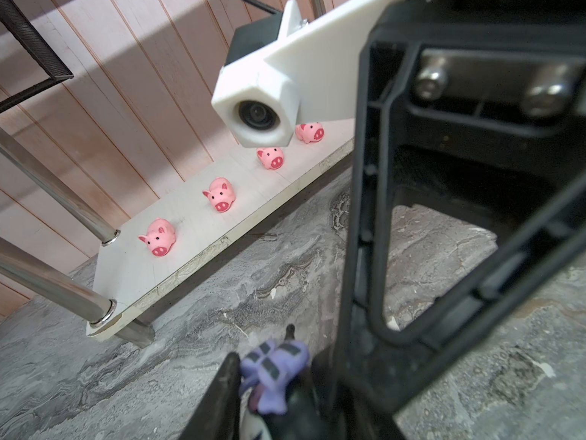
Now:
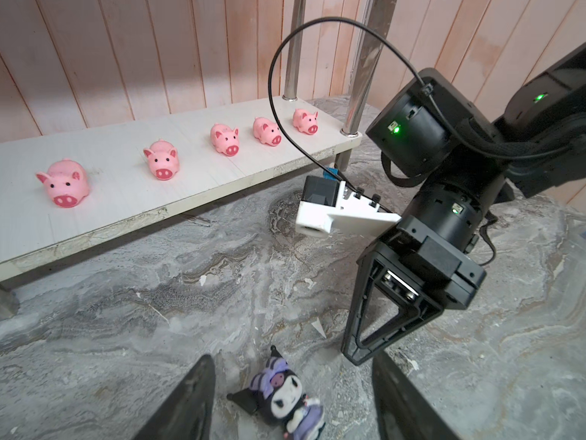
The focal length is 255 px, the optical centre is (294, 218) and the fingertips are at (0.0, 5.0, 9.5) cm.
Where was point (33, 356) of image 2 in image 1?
[163, 372]
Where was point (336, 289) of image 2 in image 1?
[414, 279]
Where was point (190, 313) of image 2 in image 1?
[264, 326]
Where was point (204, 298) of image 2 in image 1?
[275, 310]
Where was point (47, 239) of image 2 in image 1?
[151, 284]
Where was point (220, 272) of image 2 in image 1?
[287, 282]
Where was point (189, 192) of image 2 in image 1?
[243, 216]
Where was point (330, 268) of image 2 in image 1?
[405, 255]
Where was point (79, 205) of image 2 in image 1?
[170, 252]
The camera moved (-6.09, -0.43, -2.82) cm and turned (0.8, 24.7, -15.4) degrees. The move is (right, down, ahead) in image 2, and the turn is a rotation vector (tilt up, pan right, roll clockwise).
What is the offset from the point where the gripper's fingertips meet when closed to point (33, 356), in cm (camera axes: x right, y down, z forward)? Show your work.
In image 1: (163, 372)
Lens distortion: small
Corrected for the turn = (163, 372) rotated by (-0.8, -24.7, 15.4) degrees = (-102, 376)
Disparity in x = -102 - 33 = -135 px
Pixels from centre = -102 - 294 = -396 px
Depth = (focal length × move right - pixels from centre × move ahead) / disparity = (255 × (-6.09) - (-396) × (-2.82)) / (-135) = (-1552.95 - 1116.72) / (-135) = -2669.67 / (-135) = 19.8 cm
Right of the camera ≈ -20.4 cm
Down from the camera ≈ 10.0 cm
Offset = (right, down, depth) - fingertips = (-20.4, 10.0, 19.8) - (0.0, 5.0, 9.5) = (-20.4, 5.0, 10.3) cm
Would the fingertips close on that exact spot? no
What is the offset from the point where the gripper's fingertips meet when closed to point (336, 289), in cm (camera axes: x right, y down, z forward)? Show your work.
In image 1: (414, 279)
Lens distortion: small
Corrected for the turn = (414, 279) rotated by (-0.8, -24.7, 15.4) degrees = (279, 291)
Disparity in x = 279 - 336 = -57 px
Pixels from centre = 279 - 294 = -15 px
Depth = (focal length × move right - pixels from centre × move ahead) / disparity = (255 × (-6.09) - (-15) × (-2.82)) / (-57) = (-1552.95 - 42.3) / (-57) = -1595.25 / (-57) = 28.0 cm
Right of the camera ≈ 4.7 cm
Down from the camera ≈ 7.3 cm
Offset = (right, down, depth) - fingertips = (4.7, 7.3, 28.0) - (0.0, 5.0, 9.5) = (4.7, 2.3, 18.5) cm
Would the fingertips close on that exact spot? no
